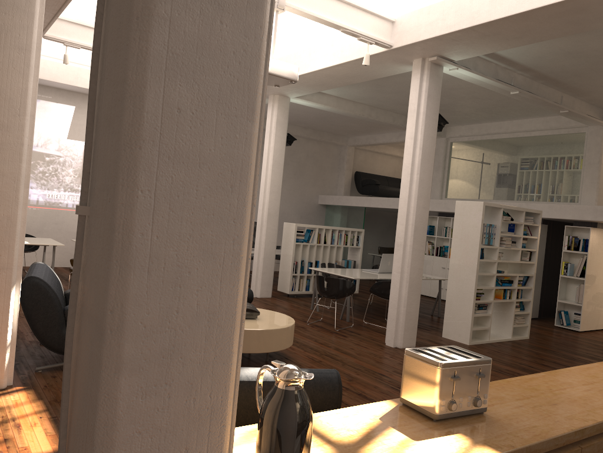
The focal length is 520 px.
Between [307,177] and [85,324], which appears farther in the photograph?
[307,177]

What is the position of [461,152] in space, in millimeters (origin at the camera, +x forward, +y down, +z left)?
(16148, -2285, -4962)

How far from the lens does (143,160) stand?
4.53 feet

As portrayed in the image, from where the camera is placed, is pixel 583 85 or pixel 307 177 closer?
pixel 583 85

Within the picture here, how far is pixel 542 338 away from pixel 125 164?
37.8ft

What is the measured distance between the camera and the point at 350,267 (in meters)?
14.4

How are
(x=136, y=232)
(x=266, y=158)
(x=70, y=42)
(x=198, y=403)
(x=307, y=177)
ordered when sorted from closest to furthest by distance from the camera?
(x=136, y=232)
(x=198, y=403)
(x=70, y=42)
(x=266, y=158)
(x=307, y=177)

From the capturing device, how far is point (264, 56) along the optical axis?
161cm

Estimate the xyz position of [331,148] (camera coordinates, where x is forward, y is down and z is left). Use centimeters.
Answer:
(2032, -301, -116)

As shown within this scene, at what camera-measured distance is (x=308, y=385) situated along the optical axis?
3.27m

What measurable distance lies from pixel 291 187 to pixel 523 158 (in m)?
8.18

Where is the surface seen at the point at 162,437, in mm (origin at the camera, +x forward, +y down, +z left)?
(1469, 594, 390)

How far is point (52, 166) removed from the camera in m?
14.6

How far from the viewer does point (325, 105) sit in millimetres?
13628

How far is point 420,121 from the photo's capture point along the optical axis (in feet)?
29.4

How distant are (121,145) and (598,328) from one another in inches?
554

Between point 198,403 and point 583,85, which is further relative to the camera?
point 583,85

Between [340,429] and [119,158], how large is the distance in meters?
1.60

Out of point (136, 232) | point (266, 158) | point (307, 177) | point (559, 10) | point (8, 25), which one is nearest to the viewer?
point (136, 232)

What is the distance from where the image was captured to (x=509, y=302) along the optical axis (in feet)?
35.1

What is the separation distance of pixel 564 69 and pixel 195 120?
10.3m

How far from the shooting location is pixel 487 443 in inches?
93.0

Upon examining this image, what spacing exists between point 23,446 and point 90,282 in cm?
364
